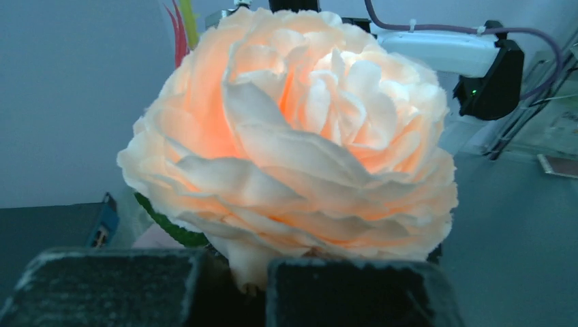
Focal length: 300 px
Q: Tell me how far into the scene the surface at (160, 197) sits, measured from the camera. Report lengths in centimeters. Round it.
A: That's 7 centimeters.
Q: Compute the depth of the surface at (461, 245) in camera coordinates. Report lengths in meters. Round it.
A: It's about 0.70 meters away.
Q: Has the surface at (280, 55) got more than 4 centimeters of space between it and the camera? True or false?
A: True
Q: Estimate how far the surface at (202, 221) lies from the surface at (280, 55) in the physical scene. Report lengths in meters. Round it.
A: Roughly 0.05 meters.
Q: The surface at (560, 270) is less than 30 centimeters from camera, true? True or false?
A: False
